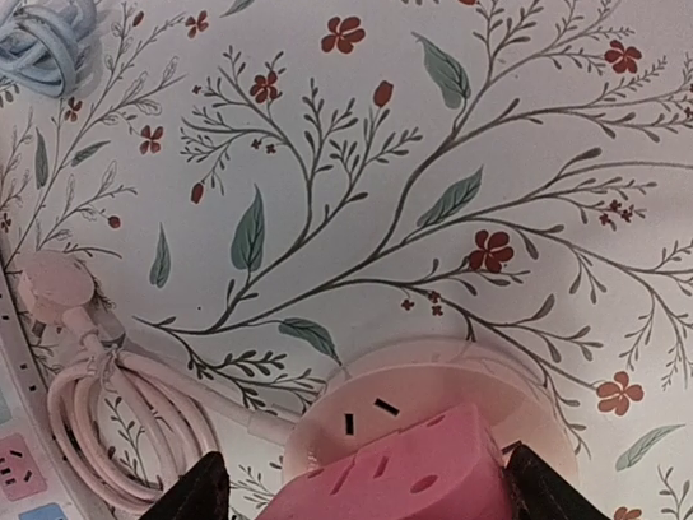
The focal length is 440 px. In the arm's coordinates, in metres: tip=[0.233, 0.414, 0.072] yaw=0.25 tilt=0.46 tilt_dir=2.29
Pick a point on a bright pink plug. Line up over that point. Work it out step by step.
Bright pink plug: pixel (423, 493)
Going straight down, the gripper lands at: (366, 474)
Gap right in the picture: about 0.015 m
Gap up in the picture: about 0.006 m (measured in the arm's xy plane; from this camera angle, the point appears below the landing spot)
Picture right, in the arm's axes = (cos(yaw), sin(yaw)) = (cos(0.25), sin(0.25)) = (0.969, 0.247)
Picture up, in the arm's axes = (-sin(yaw), cos(yaw)) = (-0.247, 0.969)
Move = gap right * picture right + gap up * picture up = 0.015 * (0.969, 0.247) + 0.006 * (-0.247, 0.969) = (0.013, 0.010) m
New position = tip + move = (0.233, 0.414) + (0.013, 0.010) = (0.246, 0.424) m
Length of the move = sqrt(0.013^2 + 0.010^2) = 0.016 m
Lined up before moving (within 0.02 m)? 0.016 < 0.02, so yes
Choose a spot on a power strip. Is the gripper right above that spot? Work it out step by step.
Power strip: pixel (37, 512)
Going straight down, the gripper lands at: (366, 474)
Gap right in the picture: about -0.190 m
Gap up in the picture: about -0.088 m
Picture right, in the arm's axes = (cos(yaw), sin(yaw)) = (cos(0.25), sin(0.25)) = (0.969, 0.247)
Picture up, in the arm's axes = (-sin(yaw), cos(yaw)) = (-0.247, 0.969)
Move = gap right * picture right + gap up * picture up = -0.190 * (0.969, 0.247) + (-0.088) * (-0.247, 0.969) = (-0.162, -0.132) m
New position = tip + move = (0.233, 0.414) + (-0.162, -0.132) = (0.071, 0.282) m
Length of the move = sqrt((-0.162)^2 + (-0.132)^2) = 0.209 m
Lined up (within 0.02 m)? 0.209 >= 0.02, so no
